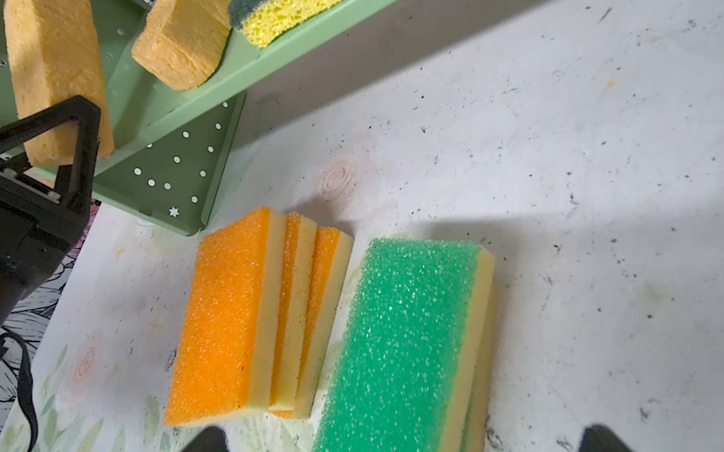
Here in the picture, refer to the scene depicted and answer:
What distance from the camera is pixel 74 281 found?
0.67 m

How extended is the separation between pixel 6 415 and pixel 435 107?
0.74 meters

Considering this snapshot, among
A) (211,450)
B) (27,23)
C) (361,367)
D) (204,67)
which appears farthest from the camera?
(27,23)

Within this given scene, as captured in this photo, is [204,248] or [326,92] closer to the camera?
[204,248]

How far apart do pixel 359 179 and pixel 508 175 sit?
4.96 inches

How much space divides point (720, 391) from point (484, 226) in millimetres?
128

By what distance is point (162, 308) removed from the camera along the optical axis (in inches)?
18.32

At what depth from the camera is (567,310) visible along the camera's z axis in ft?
0.66

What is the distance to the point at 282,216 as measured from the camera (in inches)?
11.62

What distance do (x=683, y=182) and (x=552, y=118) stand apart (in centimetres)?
8.0

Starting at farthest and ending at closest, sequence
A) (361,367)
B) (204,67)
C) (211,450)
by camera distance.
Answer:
(204,67), (361,367), (211,450)

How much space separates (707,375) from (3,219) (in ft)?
1.07

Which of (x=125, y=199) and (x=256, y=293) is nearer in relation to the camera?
(x=256, y=293)

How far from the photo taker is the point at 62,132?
0.28m

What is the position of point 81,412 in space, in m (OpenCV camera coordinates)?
(-0.290, 0.181, 0.494)

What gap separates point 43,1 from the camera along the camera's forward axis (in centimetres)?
26.9

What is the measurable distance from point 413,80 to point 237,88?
15.0 cm

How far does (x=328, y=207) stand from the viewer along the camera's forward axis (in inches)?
13.90

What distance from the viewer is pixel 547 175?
23.4cm

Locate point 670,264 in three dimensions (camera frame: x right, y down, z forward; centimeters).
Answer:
(13.7, 1.6, 18.0)

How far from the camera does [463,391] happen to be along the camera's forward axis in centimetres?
19.0

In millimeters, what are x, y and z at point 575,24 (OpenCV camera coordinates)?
(137, -121, 259)
